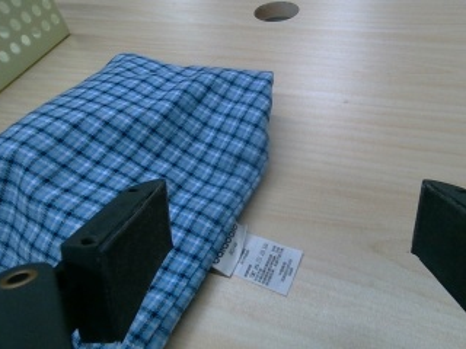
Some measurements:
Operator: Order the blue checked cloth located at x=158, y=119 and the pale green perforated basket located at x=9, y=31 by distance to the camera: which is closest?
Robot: The blue checked cloth.
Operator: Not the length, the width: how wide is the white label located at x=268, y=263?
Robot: 1.2 inches.
